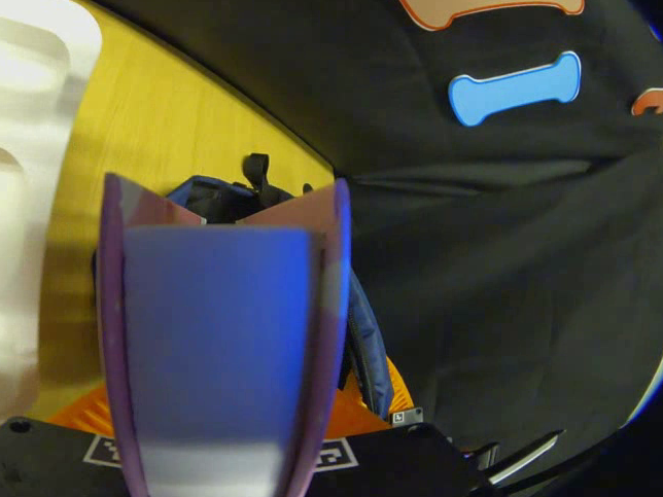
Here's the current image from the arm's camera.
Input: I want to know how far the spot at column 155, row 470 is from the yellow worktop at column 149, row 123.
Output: 39.1 centimeters
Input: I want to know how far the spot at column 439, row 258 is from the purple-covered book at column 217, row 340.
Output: 76.6 centimeters
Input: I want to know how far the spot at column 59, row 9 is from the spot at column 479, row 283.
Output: 91.8 centimeters
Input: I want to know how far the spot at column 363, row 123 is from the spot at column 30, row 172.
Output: 48.4 centimeters
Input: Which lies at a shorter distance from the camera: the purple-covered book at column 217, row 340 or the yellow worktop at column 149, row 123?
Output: The purple-covered book
